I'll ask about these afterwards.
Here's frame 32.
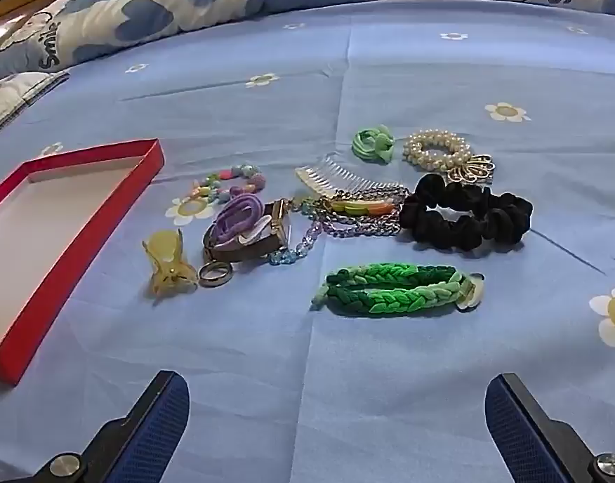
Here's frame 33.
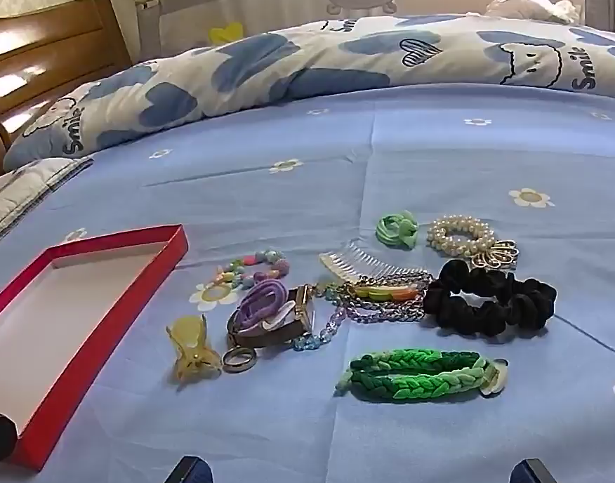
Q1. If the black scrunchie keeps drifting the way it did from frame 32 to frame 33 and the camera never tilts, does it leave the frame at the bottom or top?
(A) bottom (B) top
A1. A

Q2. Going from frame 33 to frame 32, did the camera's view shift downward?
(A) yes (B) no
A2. A

